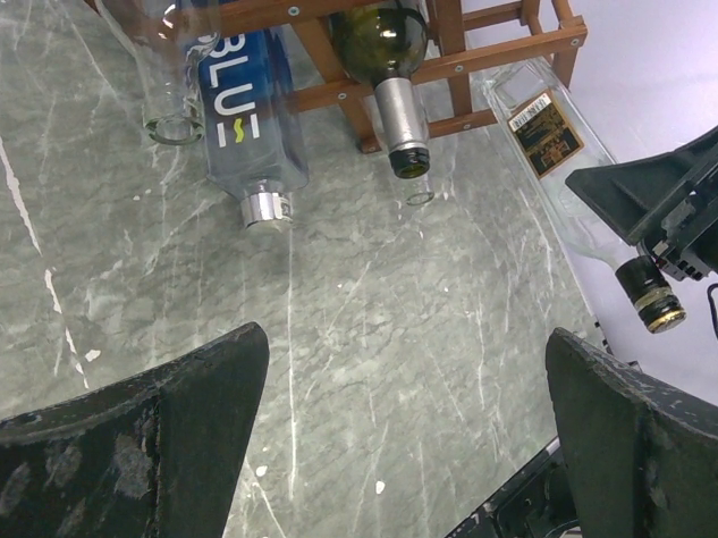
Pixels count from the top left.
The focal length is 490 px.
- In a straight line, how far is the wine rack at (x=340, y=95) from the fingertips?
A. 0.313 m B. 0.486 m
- A.
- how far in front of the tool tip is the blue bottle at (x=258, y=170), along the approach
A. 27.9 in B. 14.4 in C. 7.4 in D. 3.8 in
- C.
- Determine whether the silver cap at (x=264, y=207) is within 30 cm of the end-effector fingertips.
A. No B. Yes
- B.
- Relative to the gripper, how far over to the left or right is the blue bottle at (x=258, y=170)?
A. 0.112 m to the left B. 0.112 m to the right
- A.
